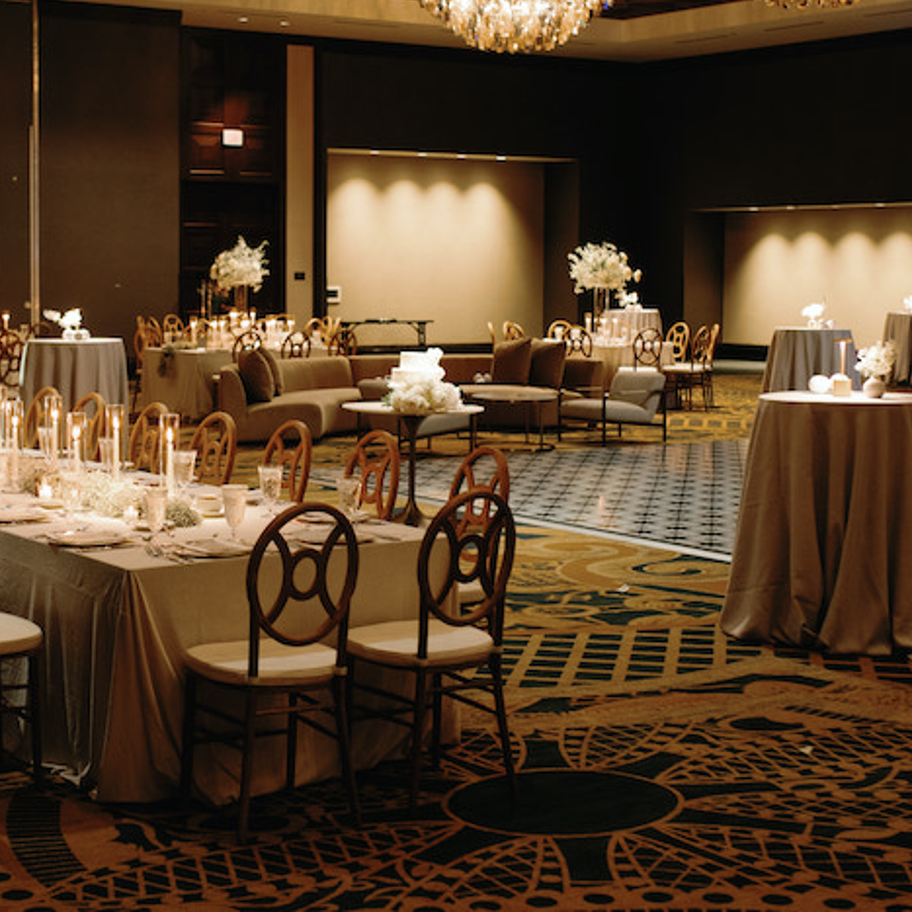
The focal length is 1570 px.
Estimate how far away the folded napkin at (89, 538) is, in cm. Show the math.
Edge pixels: (46, 539), (131, 534)
Actual size ≈ 27.0 cm
Apparent size = √((131 − 46)² + (539 − 534)²) = 85 px
Distance = focal length × actual size ÷ apparent size = 1570 × 27.0 ÷ 85 = 498.7 cm
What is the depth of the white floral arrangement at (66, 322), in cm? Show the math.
Edge pixels: (44, 310), (89, 339)
Actual size ≈ 44.9 cm
Apparent size = √((89 − 44)² + (339 − 310)²) = 54 px
Distance = focal length × actual size ÷ apparent size = 1570 × 44.9 ÷ 54 = 1305.4 cm
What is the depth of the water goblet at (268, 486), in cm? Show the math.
Edge pixels: (270, 465), (269, 503)
Actual size ≈ 13.4 cm
Apparent size = √((270 − 269)² + (503 − 465)²) = 38 px
Distance = focal length × actual size ÷ apparent size = 1570 × 13.4 ÷ 38 = 553.6 cm
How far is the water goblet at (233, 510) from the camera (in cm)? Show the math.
Edge pixels: (233, 484), (233, 536)
Actual size ≈ 16.5 cm
Apparent size = 536 − 484 = 52 px
Distance = focal length × actual size ÷ apparent size = 1570 × 16.5 ÷ 52 = 498.2 cm
